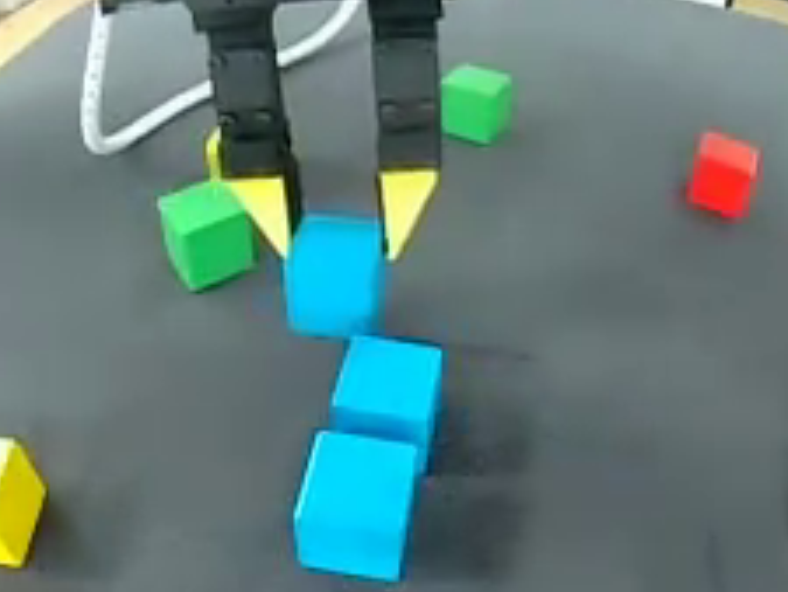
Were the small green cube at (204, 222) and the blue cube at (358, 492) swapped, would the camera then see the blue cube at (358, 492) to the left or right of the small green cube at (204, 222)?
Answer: left
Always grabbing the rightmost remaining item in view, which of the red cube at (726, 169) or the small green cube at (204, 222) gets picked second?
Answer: the small green cube
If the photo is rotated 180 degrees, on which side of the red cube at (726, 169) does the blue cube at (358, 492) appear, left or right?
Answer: right
